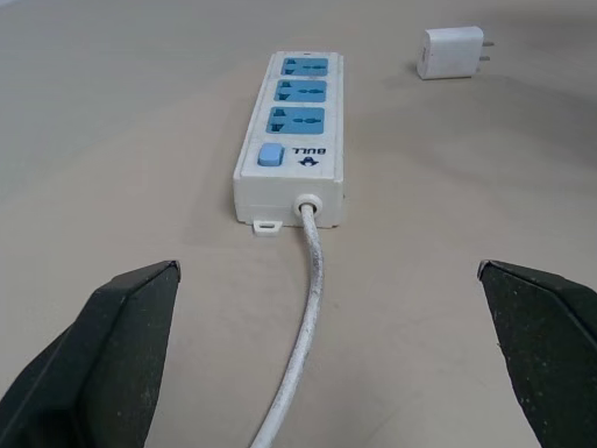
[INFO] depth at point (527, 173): 28.5 centimeters.
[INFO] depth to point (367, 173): 28.7 centimeters.
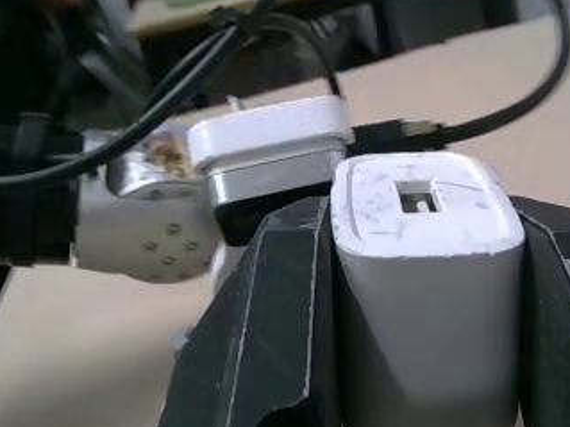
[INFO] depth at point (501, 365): 7.8 centimeters.
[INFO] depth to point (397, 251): 7.4 centimeters.
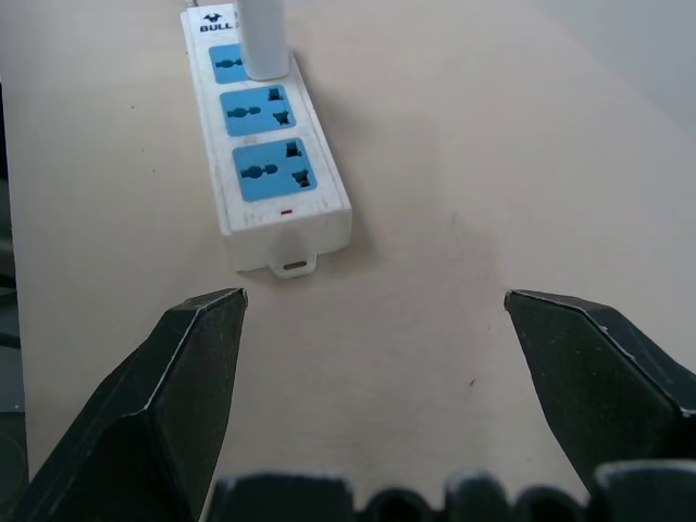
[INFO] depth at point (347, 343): 18.2 centimeters.
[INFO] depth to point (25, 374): 16.7 centimeters.
